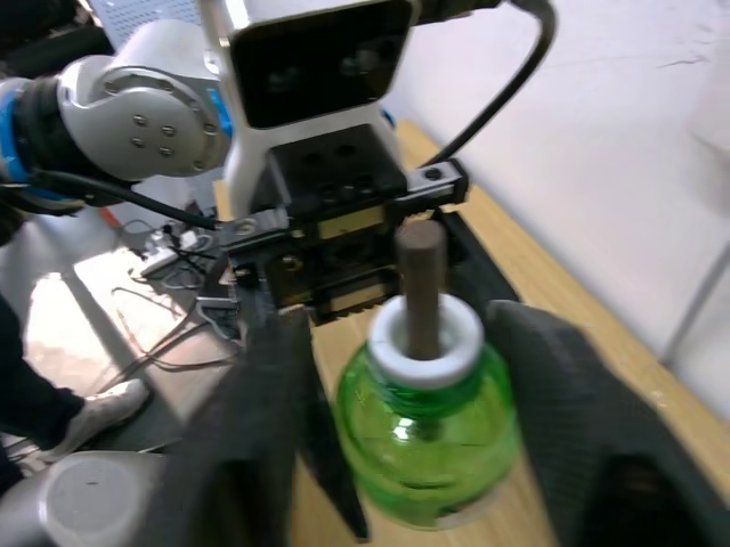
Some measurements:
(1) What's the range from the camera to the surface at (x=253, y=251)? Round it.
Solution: 5 inches
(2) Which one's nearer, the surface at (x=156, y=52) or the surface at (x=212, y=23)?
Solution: the surface at (x=212, y=23)
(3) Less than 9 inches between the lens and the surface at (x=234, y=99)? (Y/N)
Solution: Y
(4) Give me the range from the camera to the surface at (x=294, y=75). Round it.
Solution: 4 inches
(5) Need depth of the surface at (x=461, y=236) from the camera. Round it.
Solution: 5 inches
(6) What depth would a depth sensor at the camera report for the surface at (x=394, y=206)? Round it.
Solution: 5 inches
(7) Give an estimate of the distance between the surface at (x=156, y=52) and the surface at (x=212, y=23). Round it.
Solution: 5 inches
